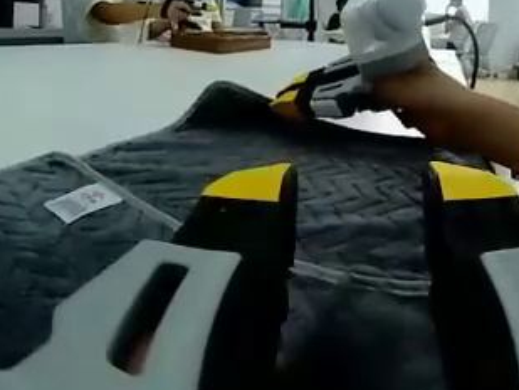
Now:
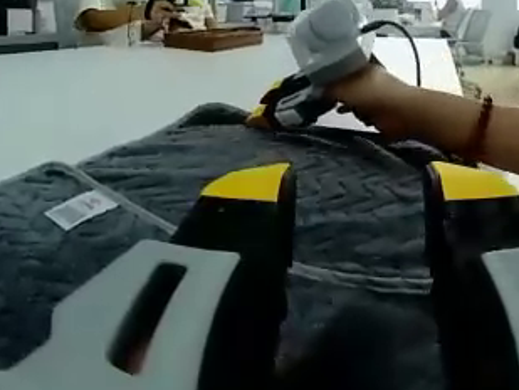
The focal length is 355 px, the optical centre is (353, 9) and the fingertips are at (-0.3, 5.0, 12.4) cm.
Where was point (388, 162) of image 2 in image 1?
[404, 166]
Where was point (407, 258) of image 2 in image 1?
[422, 261]
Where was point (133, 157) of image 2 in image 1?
[138, 152]
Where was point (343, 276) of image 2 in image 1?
[361, 278]
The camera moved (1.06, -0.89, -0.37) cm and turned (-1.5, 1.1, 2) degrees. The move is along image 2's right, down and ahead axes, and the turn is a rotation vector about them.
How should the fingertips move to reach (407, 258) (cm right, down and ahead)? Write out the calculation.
Match in image 1: (422, 261)
Lens distortion: too large to triangulate
Depth by eye ~ 16.6 cm
Right of the camera ~ 3.1 cm
Down from the camera ~ 14.3 cm
From the fingertips = (right, down, depth) - fingertips = (3.1, 14.3, 16.6) - (-0.3, 5.0, 12.4) = (3.4, 9.3, 4.2) cm
Between the fingers? no
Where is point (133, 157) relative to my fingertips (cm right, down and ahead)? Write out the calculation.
Match in image 1: (138, 152)
Lens distortion: too large to triangulate
Depth by eye ~ 26.7 cm
Right of the camera ~ -20.8 cm
Down from the camera ~ 13.9 cm
From the fingertips = (right, down, depth) - fingertips = (-20.8, 13.9, 26.7) - (-0.3, 5.0, 12.4) = (-20.5, 8.9, 14.3) cm
Between the fingers? no
